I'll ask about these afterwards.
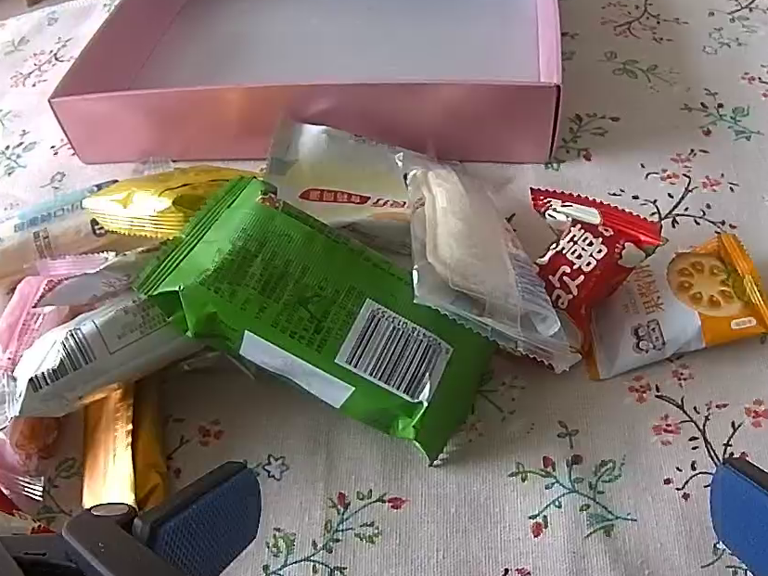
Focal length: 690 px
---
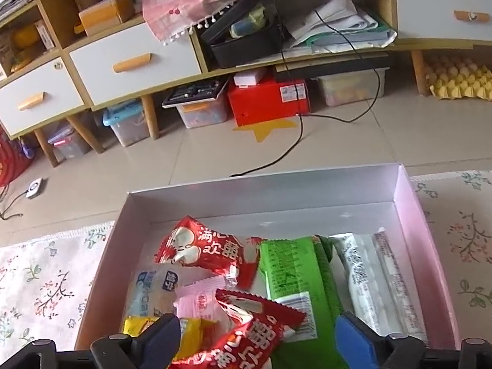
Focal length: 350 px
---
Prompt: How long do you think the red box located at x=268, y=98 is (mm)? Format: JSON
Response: {"value_mm": 227}

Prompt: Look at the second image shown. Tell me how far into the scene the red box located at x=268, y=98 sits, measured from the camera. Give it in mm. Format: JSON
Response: {"value_mm": 948}

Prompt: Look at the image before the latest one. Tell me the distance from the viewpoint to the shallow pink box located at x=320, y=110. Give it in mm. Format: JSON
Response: {"value_mm": 290}

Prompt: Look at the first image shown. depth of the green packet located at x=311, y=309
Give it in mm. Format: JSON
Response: {"value_mm": 198}

